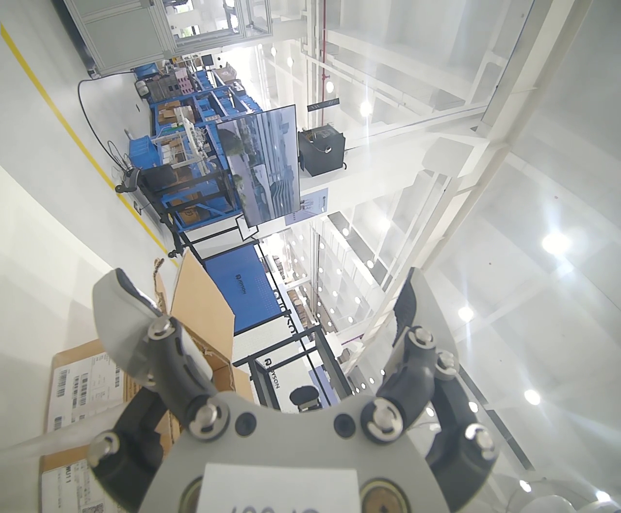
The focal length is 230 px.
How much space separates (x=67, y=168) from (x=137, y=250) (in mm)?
799

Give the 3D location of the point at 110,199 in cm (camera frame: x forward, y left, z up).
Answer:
(183.5, 152.5, 50.2)

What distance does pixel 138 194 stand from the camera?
7.756ft

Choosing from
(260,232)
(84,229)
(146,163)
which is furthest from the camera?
(260,232)

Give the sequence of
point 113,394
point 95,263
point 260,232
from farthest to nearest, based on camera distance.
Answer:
point 260,232 → point 95,263 → point 113,394

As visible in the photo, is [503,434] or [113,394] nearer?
[113,394]

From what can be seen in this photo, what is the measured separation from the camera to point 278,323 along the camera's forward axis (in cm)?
331.2

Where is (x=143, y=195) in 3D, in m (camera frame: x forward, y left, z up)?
(2.471, 1.663, 0.715)

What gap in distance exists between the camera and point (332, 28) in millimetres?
3914

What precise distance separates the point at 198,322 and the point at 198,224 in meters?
3.082

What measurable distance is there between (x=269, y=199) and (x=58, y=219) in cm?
215.2

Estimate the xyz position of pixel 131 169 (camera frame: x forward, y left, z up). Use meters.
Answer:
(2.227, 1.637, 0.900)

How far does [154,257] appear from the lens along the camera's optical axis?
230.5 cm

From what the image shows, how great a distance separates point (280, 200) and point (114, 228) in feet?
6.259

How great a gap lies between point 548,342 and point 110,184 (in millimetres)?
6591

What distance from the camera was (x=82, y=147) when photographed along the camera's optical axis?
164.3cm

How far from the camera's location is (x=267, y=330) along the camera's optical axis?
3.279 metres

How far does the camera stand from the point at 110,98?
2451 mm

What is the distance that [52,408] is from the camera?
246 millimetres

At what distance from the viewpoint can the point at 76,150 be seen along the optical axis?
156.1 cm

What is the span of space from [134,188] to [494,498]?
8898mm

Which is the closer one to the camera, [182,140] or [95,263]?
[95,263]
